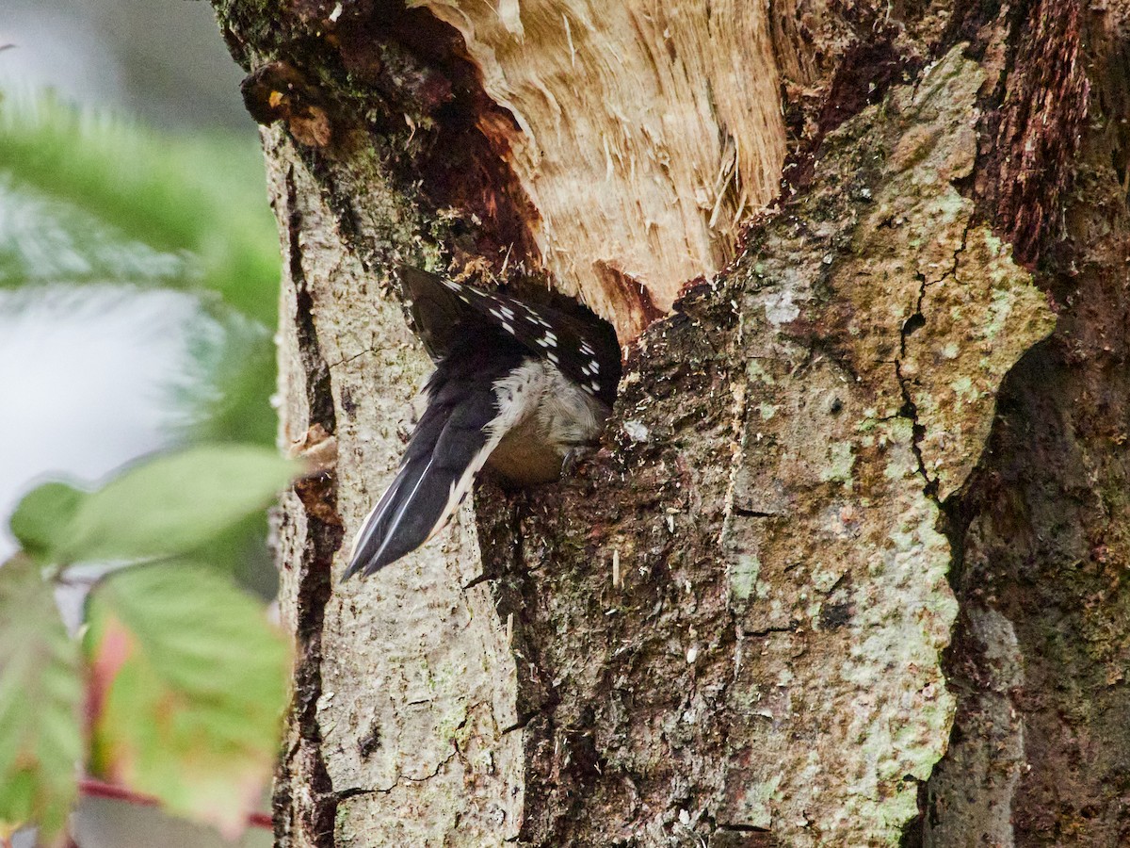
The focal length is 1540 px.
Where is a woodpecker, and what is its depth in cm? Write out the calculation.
Location: (487, 406)
Endpoints: (347, 578), (561, 313)
Apparent size = √((561 − 347)² + (578 − 313)²) = 341 px
Real size ≈ 10.0 cm
Depth = focal length × real size / apparent size = 1540 × 10.0 / 341 = 45.2 cm
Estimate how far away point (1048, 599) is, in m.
0.38
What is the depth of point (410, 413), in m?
0.46
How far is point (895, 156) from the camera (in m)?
0.39
